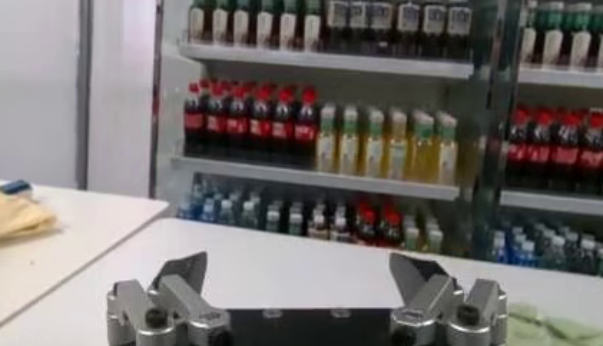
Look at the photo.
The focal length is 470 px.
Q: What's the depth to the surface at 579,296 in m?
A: 0.58
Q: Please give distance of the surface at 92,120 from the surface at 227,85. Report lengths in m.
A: 0.98
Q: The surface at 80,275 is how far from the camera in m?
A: 0.49
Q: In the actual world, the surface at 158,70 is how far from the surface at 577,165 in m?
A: 1.26
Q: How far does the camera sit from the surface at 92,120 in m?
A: 2.23
